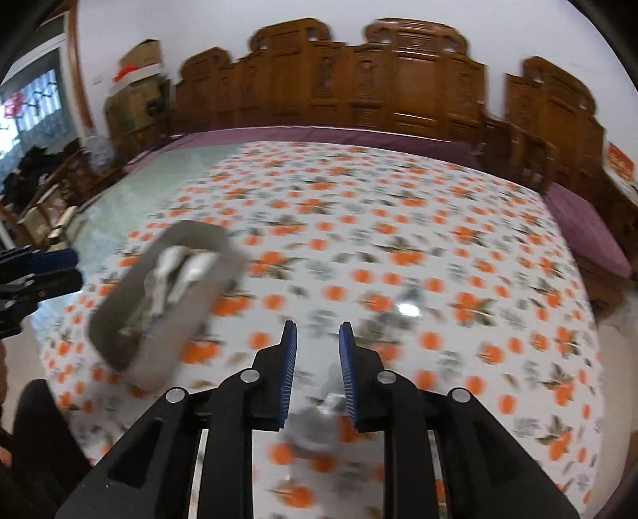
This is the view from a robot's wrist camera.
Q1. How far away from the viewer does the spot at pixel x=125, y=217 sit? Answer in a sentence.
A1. The spot at pixel x=125, y=217 is at a depth of 18.5 inches.

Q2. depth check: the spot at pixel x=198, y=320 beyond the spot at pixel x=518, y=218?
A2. no

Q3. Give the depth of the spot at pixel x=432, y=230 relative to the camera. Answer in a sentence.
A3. The spot at pixel x=432, y=230 lies at roughly 13.1 inches from the camera.

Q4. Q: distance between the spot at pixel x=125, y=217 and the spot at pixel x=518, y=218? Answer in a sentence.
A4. Taking depth into account, the spot at pixel x=125, y=217 and the spot at pixel x=518, y=218 are 34.7 inches apart.

